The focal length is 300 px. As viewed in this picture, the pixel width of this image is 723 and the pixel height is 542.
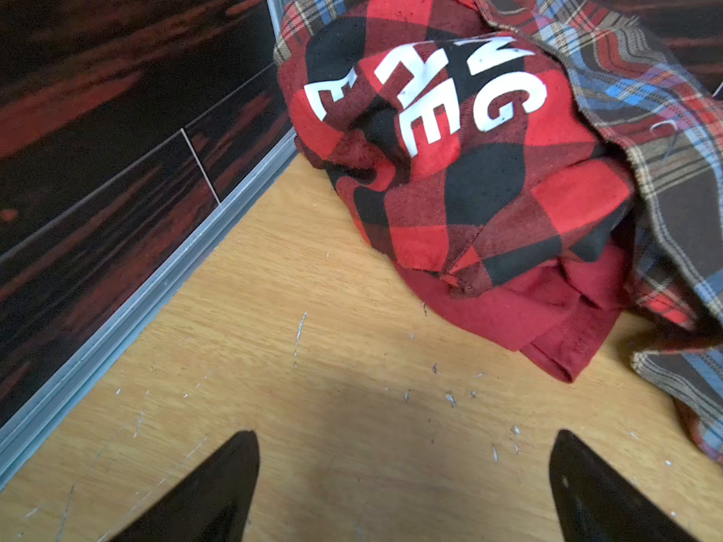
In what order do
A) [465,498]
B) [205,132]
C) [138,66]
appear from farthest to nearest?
1. [205,132]
2. [138,66]
3. [465,498]

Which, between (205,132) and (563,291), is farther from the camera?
(205,132)

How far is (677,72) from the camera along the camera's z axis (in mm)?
172

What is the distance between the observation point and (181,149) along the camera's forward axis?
306 millimetres

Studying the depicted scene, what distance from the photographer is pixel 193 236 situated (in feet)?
1.112

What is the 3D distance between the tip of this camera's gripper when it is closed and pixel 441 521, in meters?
0.076

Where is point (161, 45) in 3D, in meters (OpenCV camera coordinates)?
(-0.162, -0.172, 0.269)

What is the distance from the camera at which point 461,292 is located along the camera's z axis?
17.2 centimetres

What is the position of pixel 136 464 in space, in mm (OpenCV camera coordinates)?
(-113, 92, 167)

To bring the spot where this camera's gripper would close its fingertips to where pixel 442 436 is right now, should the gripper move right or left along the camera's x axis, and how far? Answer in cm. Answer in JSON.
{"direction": "right", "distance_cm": 3.4}

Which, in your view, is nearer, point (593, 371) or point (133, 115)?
point (593, 371)

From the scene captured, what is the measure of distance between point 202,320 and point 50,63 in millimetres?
174

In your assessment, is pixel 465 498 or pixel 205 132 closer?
pixel 465 498

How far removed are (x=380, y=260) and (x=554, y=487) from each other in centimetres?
16.9

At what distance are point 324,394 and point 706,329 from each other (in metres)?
0.206

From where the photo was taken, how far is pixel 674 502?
12.8 cm

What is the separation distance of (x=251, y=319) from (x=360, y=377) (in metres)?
0.085

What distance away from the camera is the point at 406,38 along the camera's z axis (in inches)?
7.77

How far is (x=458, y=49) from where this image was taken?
0.559ft

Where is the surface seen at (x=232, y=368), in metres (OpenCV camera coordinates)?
(-0.077, 0.056, 0.193)

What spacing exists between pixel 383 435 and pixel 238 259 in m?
0.165

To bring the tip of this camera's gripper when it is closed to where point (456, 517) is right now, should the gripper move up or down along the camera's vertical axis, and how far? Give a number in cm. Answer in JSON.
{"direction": "down", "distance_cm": 5.6}

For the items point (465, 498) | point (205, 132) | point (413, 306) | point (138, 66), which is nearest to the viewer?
point (465, 498)

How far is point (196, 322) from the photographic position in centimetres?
21.7

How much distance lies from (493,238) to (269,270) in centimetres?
16.3

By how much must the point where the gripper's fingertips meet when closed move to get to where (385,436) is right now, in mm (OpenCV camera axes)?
(4, 31, 66)

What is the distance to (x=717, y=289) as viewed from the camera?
0.425 feet
